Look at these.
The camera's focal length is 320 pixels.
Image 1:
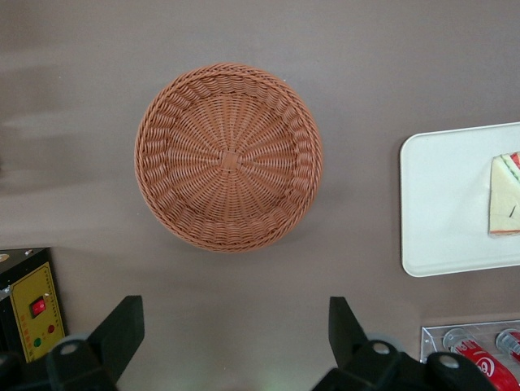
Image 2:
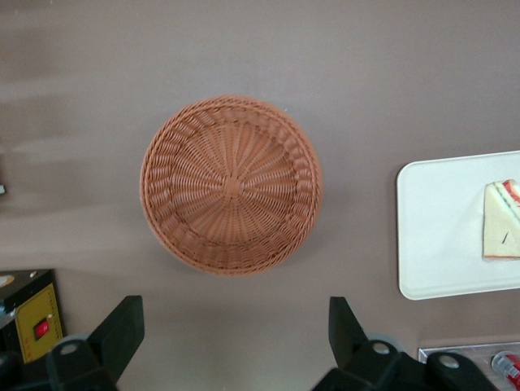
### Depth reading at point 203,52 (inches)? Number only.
20.4

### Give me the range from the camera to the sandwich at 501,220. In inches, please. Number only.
22.0

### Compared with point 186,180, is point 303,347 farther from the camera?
Yep

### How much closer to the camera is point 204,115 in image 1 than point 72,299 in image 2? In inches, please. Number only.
3.2

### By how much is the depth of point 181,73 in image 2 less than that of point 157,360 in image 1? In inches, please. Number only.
4.2

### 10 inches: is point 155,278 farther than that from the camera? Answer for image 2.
Yep

